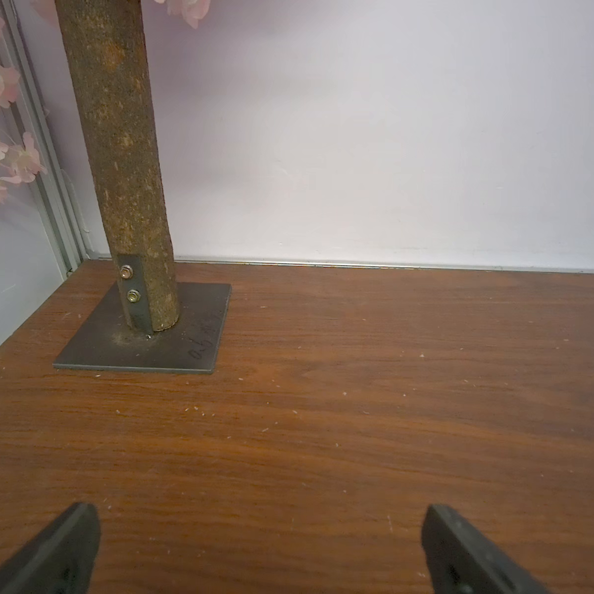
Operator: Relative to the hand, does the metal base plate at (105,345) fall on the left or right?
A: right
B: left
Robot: B
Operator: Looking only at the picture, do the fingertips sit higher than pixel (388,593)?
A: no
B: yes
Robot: B
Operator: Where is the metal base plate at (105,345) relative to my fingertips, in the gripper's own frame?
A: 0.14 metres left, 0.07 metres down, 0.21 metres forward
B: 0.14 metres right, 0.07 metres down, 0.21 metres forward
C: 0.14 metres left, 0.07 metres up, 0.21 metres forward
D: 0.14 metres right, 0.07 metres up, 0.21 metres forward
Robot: A
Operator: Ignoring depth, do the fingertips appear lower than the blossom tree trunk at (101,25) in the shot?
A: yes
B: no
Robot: A
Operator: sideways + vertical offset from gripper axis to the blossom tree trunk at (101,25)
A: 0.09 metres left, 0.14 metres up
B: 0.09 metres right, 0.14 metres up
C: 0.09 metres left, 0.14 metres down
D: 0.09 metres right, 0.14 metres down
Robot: A
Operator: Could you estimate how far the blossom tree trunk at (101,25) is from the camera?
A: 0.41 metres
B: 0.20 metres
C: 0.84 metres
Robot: B
